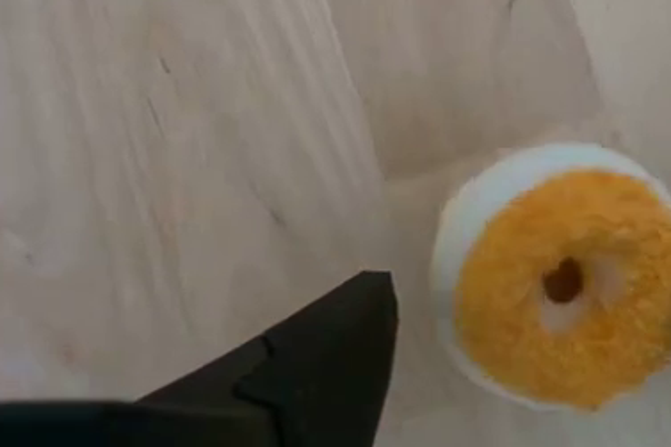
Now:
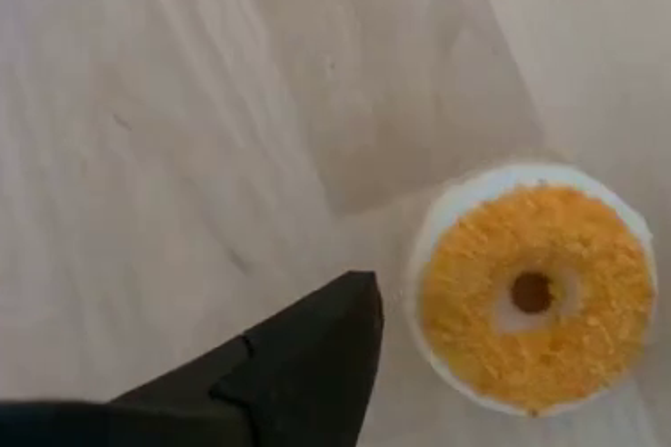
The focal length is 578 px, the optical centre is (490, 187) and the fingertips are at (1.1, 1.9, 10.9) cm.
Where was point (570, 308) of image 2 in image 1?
[618, 295]
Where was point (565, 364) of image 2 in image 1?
[616, 350]
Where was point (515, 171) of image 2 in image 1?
[557, 155]
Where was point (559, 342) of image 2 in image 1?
[606, 330]
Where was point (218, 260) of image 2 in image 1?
[260, 221]
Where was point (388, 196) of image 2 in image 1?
[441, 161]
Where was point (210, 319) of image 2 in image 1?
[250, 284]
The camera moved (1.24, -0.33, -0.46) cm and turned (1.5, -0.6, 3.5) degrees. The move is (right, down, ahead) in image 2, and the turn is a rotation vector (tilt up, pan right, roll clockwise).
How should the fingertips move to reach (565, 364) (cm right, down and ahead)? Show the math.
In image 1: (616, 350)
Lens distortion: small
With the camera's turn undone = (616, 350) rotated by (-1.5, 0.6, -3.5) degrees = (634, 359)
Disparity in x = 634 − 565 = 69 px
Pixels from centre = 634 − 490 = 144 px
Depth = (focal length × move right − pixels from centre × move ahead) ÷ disparity = (578 × 1.24 − 144 × (-0.46)) ÷ 69 = (716.72 − (-66.24)) ÷ 69 = 782.96 ÷ 69 = 11.3 cm
Right of the camera = (x − centre x) × depth ÷ focal length = (565 − 490) × 11.3 ÷ 578 = 1.5 cm
Down from the camera = (y − centre y) × depth ÷ focal length = (364 − 187) × 11.3 ÷ 578 = 3.5 cm
Offset = (right, down, depth) − fingertips = (1.5, 3.5, 11.3) − (1.1, 1.9, 10.9) = (0.4, 1.6, 0.4) cm
Between the fingers? maybe
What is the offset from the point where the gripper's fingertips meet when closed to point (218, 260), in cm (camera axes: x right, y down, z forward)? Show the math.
In image 1: (260, 221)
Lens distortion: small
With the camera's turn undone = (260, 221) rotated by (-1.5, 0.6, -3.5) degrees = (269, 250)
Disparity in x = 269 − 218 = 51 px
Pixels from centre = 269 − 490 = -221 px
Depth = (focal length × move right − pixels from centre × move ahead) ÷ disparity = (578 × 1.24 − (-221) × (-0.46)) ÷ 51 = (716.72 − 101.66) ÷ 51 = 615.06 ÷ 51 = 12.1 cm
Right of the camera = (x − centre x) × depth ÷ focal length = (218 − 490) × 12.1 ÷ 578 = -5.7 cm
Down from the camera = (y − centre y) × depth ÷ focal length = (260 − 187) × 12.1 ÷ 578 = 1.5 cm
Offset = (right, down, depth) − fingertips = (-5.7, 1.5, 12.1) − (1.1, 1.9, 10.9) = (-6.8, -0.4, 1.2) cm
Between the fingers? no
